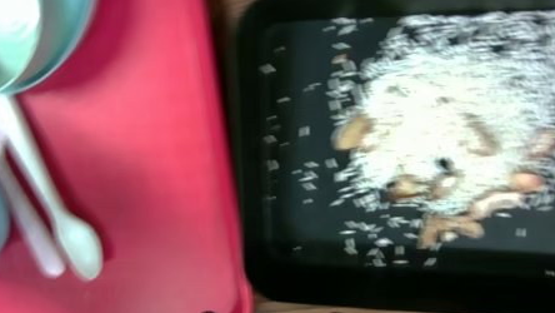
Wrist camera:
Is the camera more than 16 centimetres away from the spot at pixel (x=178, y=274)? yes
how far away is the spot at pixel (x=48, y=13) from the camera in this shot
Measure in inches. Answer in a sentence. The spot at pixel (x=48, y=13) is at a depth of 9.4 inches.
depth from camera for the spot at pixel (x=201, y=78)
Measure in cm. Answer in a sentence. The camera is separated from the spot at pixel (x=201, y=78) by 27.2 centimetres.
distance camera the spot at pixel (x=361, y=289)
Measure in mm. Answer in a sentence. From the lens, the spot at pixel (x=361, y=289) is about 269 millimetres away.
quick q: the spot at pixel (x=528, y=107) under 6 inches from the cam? no
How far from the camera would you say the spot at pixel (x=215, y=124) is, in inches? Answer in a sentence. Measured from the camera, the spot at pixel (x=215, y=124) is 10.5 inches away.
